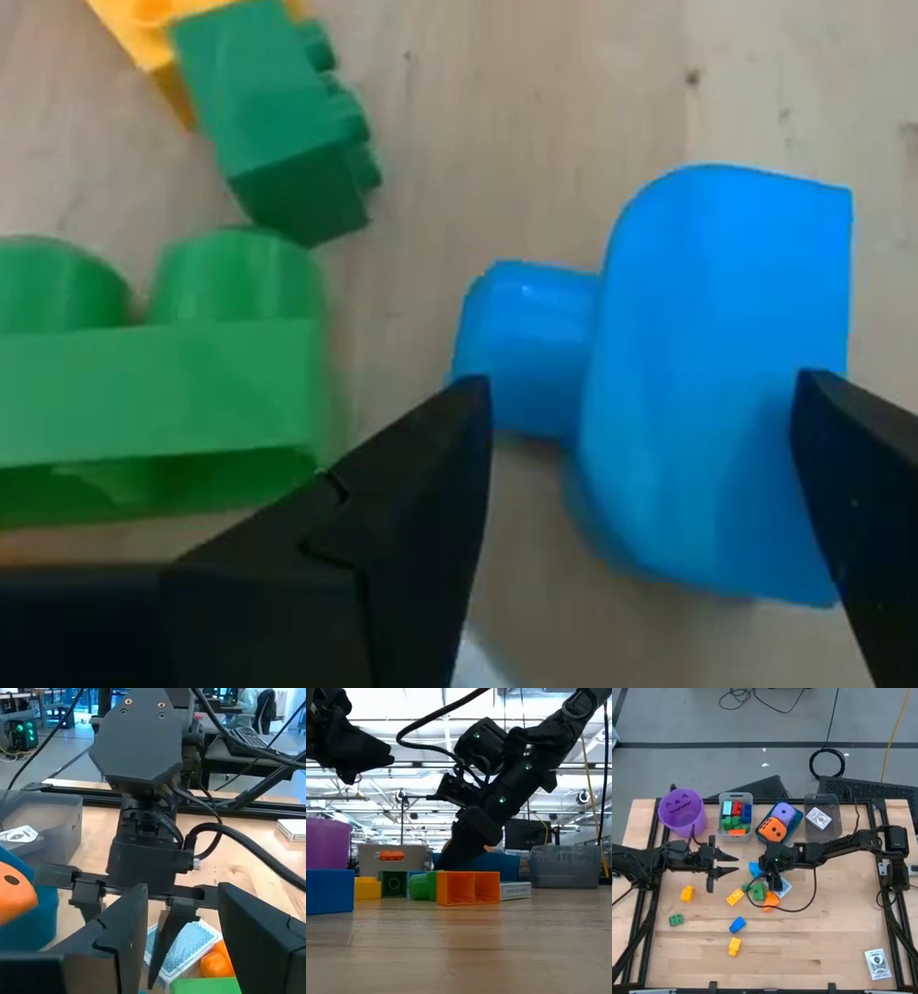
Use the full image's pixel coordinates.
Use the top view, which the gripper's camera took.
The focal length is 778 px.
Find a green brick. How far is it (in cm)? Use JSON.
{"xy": [58, 375], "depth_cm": 9.1}
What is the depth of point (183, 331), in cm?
9.4
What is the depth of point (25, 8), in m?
0.14
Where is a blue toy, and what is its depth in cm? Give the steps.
Location: (715, 398)
Opposite edges: (639, 568), (658, 177)
Apparent size = √((658 - 639)² + (568 - 177)²) = 391 px
True size ≈ 5.1 cm
Distance from the camera = focal length · true size / apparent size = 778 · 5.1 / 391 = 10.1 cm
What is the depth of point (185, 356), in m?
0.09
